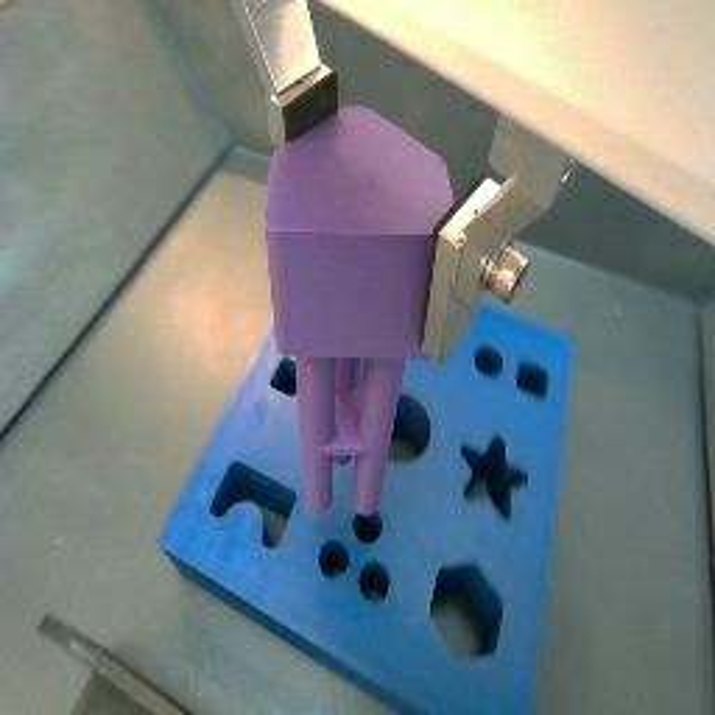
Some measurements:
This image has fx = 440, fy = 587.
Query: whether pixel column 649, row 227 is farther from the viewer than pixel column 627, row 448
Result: yes
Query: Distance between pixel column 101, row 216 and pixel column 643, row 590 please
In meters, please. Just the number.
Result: 0.528
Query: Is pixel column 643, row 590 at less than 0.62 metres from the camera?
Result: yes
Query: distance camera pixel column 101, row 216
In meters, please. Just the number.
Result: 0.437
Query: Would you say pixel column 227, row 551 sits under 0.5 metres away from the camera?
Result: yes
